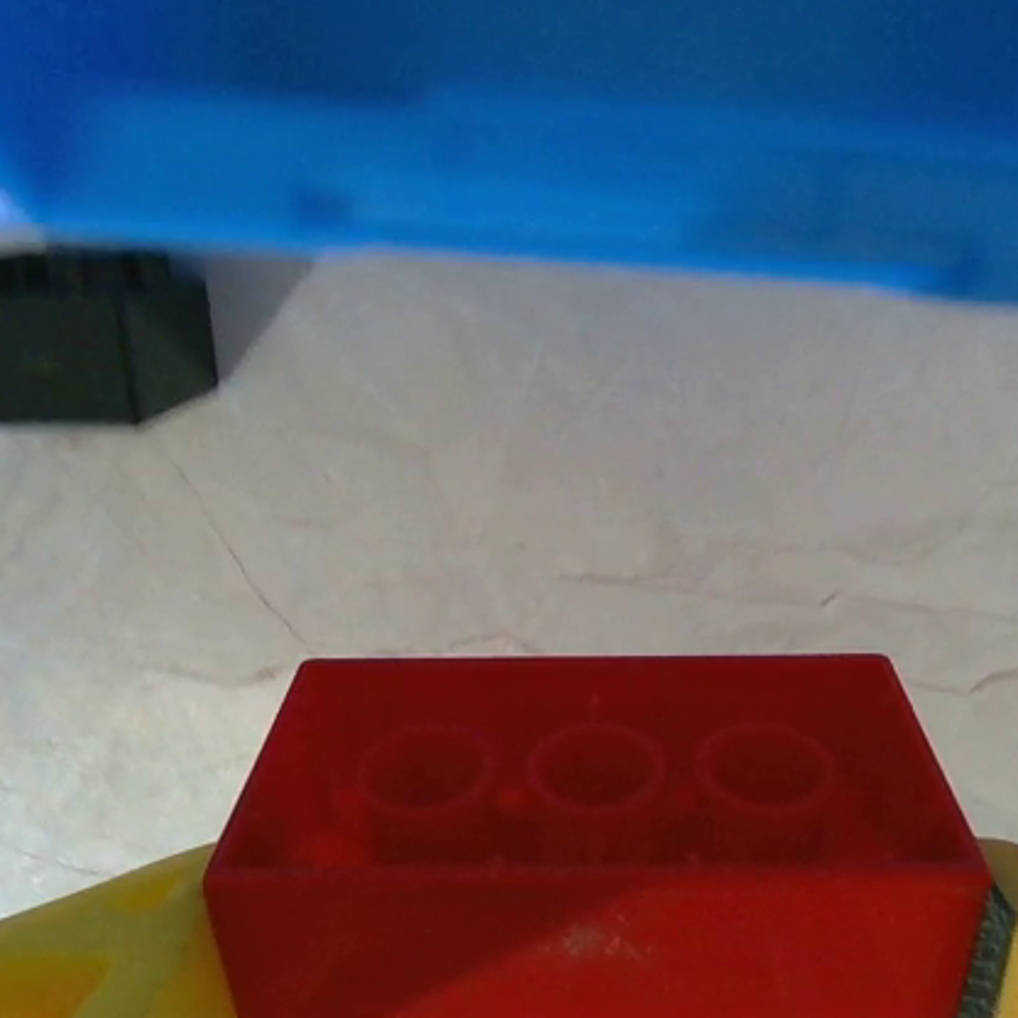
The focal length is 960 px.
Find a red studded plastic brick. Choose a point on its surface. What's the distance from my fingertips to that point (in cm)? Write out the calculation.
Where the fingertips would meet: at (603, 901), depth: about 9.3 cm
Red studded plastic brick: at (510, 843), depth: about 8.8 cm
Ahead = object depth - fingertip depth = 8.8 - 9.3 = -0.5 cm
Right of the fingertips: about -0.9 cm
Down from the fingertips: about -0.7 cm
Distance = sqrt(ahead^2 + right^2 + down^2) = sqrt((-0.5)^2 + (-0.9)^2 + (-0.7)^2) = 1.2 cm
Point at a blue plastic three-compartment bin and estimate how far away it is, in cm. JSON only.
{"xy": [412, 69], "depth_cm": 14.5}
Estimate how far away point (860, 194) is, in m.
0.102
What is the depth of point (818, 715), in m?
0.100
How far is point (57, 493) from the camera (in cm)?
17.0
